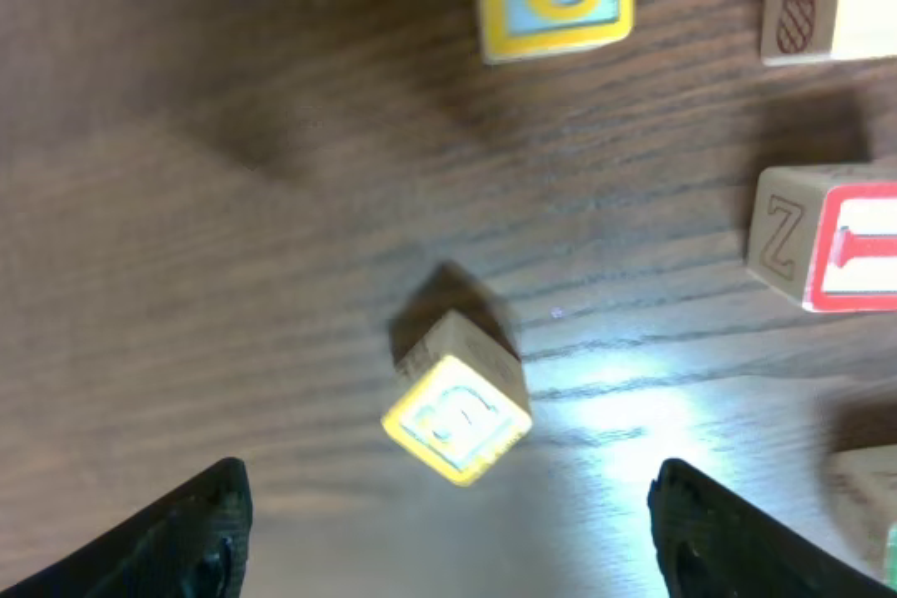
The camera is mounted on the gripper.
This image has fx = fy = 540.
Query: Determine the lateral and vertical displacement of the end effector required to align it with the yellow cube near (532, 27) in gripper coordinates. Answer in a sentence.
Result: Move the gripper 1.8 cm to the right and 7.4 cm up.
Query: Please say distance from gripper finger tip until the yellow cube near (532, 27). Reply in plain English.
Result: Straight-line range from the fingertips to the yellow cube near (532, 27): 9.2 cm.
